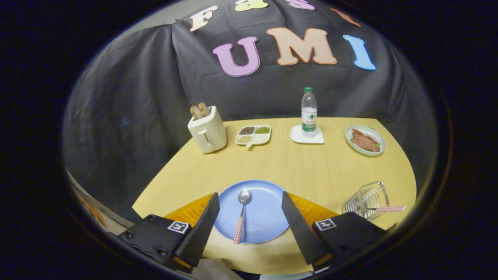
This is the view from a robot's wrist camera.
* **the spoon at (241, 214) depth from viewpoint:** 27 cm.
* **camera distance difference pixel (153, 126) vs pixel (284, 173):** 34 cm.
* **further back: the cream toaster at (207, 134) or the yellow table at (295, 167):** The cream toaster.
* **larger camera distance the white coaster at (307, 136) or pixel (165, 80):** Pixel (165, 80).
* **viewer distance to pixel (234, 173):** 43 cm.
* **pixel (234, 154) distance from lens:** 53 cm.
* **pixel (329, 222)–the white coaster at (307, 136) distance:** 50 cm.
